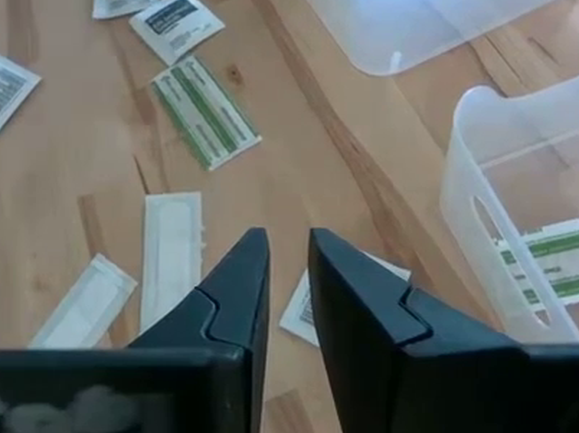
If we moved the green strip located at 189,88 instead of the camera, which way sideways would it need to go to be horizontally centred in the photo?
right
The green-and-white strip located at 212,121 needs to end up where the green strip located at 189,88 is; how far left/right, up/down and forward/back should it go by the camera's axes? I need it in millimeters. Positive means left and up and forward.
17, 25, 15
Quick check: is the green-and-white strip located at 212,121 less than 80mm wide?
Yep.
